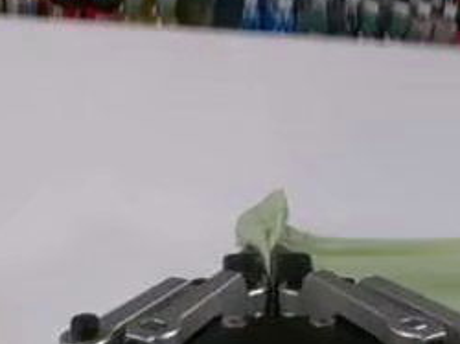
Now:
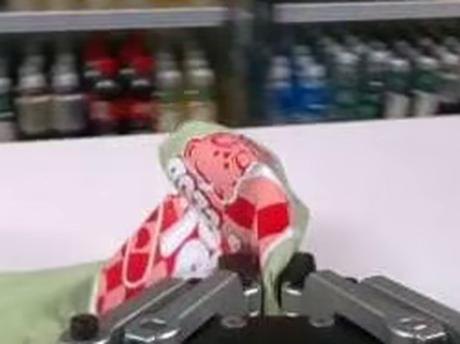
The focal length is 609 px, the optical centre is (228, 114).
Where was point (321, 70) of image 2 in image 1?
[293, 3]
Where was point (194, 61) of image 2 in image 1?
out of view
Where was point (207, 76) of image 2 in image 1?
out of view
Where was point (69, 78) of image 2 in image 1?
out of view
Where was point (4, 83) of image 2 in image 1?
out of view
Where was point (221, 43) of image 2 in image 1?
out of view
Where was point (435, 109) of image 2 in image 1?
hidden
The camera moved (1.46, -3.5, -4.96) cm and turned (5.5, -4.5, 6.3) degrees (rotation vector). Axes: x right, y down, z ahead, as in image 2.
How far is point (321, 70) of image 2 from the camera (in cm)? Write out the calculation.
Same point in image 1: (293, 3)
Lens distortion: small
Corrected for the turn = (293, 3) rotated by (-5.5, 4.5, -6.3) degrees = (331, 53)
Shift in y = 53 - 70 = -17 px
Pixels from centre = 53 - 114 = -61 px
Depth = (focal length × move down - pixels from centre × move ahead) / shift = (609 × (-3.5) - (-61) × (-4.96)) / (-17) = (-2131.5 - 302.56) / (-17) = -2434.06 / (-17) = 143.2 cm
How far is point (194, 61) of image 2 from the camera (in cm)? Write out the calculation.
Same point in image 1: out of view, so can't triangulate
Depth by eye ≈ 140.9 cm
